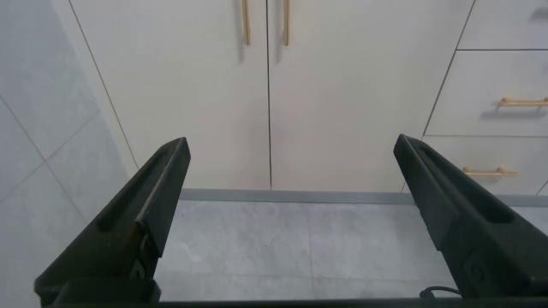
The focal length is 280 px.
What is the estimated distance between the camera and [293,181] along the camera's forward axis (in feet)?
2.834

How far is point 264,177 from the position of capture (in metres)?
0.855

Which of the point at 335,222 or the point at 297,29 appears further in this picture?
the point at 335,222

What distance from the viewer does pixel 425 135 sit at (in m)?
0.729

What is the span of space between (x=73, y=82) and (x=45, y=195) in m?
0.257

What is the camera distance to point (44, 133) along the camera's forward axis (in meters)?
0.551

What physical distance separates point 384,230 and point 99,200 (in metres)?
0.848

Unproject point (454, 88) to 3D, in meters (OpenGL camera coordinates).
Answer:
(0.427, 0.165, -0.639)

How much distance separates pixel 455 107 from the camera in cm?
67.1

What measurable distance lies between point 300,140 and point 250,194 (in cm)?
32.6

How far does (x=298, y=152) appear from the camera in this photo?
0.785m

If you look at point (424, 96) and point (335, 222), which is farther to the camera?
point (335, 222)

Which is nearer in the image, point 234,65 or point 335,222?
point 234,65

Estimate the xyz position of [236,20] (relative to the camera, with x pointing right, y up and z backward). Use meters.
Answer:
(-0.074, 0.283, -0.559)

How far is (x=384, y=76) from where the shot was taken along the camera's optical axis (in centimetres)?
62.6

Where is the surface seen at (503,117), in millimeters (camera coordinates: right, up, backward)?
(589, 104, -688)

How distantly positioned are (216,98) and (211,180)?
294 mm

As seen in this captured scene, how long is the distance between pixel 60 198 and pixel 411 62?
2.722ft

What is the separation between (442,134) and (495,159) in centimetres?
20.7

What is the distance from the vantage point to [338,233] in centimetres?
88.7

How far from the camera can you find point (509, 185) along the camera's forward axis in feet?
2.777
